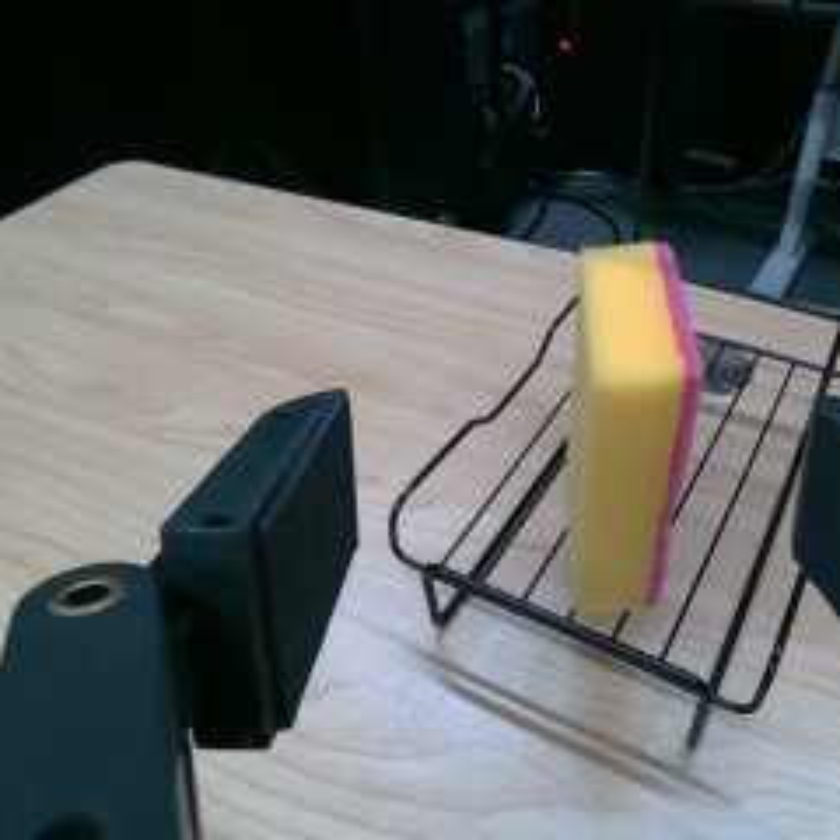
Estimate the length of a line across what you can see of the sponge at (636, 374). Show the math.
Physical size ≈ 12.5 cm
Edges: (619, 610), (647, 243)
Size in the image = √((647 - 619)² + (610 - 243)²) = 368 px
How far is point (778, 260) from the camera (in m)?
1.670
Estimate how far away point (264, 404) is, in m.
0.416
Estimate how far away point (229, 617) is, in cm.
6.9
